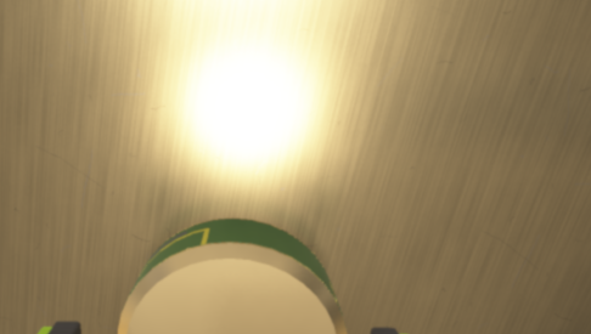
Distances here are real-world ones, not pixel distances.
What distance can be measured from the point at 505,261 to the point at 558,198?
0.102 ft

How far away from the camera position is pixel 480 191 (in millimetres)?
197

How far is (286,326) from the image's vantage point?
0.537 feet

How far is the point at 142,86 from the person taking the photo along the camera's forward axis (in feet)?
0.57

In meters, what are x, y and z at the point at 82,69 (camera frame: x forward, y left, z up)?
(0.172, 0.080, 0.036)

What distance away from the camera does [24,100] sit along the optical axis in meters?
0.17

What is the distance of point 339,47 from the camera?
18.0 centimetres

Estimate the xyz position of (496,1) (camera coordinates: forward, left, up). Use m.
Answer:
(0.182, -0.067, 0.056)

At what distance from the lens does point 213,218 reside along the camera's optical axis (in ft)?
0.62

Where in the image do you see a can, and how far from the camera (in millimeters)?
[232, 332], 162 millimeters

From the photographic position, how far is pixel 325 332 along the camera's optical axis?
165 millimetres

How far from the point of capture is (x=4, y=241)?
183mm
